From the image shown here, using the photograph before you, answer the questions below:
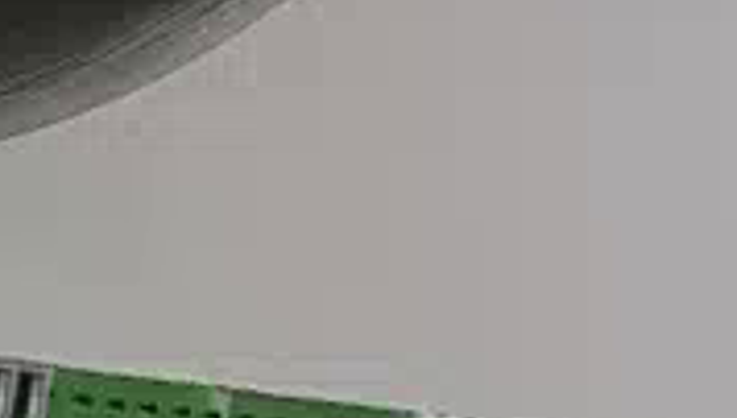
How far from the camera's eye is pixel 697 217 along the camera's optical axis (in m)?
0.453

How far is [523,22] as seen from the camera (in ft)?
1.343

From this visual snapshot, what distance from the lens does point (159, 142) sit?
368mm

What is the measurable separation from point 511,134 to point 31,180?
0.212 m

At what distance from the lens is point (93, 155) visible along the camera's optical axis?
1.182ft

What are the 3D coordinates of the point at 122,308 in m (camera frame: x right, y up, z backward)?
(-0.106, -0.043, -0.376)

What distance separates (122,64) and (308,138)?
10.52 inches

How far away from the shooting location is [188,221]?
0.378 meters

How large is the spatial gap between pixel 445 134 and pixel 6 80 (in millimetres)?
303

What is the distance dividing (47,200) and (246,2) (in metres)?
0.261

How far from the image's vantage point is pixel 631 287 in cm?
44.9

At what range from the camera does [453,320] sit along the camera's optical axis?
0.424 meters

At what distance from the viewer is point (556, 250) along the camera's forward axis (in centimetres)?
43.3

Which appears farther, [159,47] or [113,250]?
[113,250]

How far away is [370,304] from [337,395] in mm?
44

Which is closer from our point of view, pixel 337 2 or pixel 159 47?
pixel 159 47

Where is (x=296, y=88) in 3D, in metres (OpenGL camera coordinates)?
(-0.032, 0.052, -0.382)

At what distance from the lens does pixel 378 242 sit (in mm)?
406

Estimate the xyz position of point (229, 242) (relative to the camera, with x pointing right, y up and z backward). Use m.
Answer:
(-0.061, -0.014, -0.385)

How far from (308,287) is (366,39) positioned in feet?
0.366
